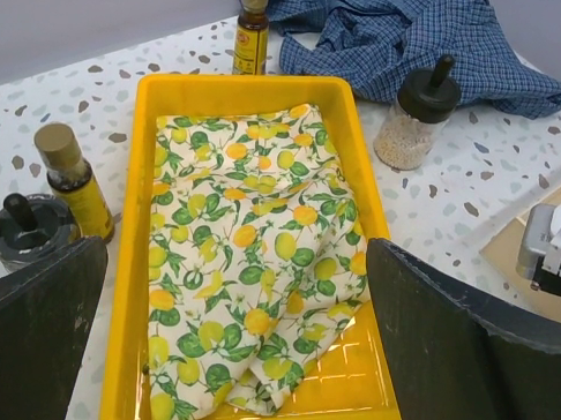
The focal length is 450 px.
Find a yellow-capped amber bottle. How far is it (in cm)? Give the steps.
Position in the image: (251, 40)
Endpoints: (237, 24), (268, 26)
Apparent size = sqrt((268 - 237)^2 + (26 - 24)^2) = 31 px
Actual size: about 3.6 cm
Depth = focal length * actual size / apparent size = 450 * 3.6 / 31 = 52.3 cm
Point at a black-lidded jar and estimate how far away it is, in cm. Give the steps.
Position in the image: (428, 96)
Endpoints: (398, 97), (443, 125)
Apparent size = sqrt((443 - 398)^2 + (125 - 97)^2) = 53 px
Actual size: about 5.7 cm
Depth = focal length * actual size / apparent size = 450 * 5.7 / 53 = 48.4 cm
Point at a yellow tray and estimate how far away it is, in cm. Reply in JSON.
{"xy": [349, 395], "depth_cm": 38.8}
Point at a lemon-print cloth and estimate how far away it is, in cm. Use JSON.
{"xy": [256, 256], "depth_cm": 40.0}
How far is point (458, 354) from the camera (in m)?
0.08
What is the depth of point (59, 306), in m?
0.11
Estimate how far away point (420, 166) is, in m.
0.55
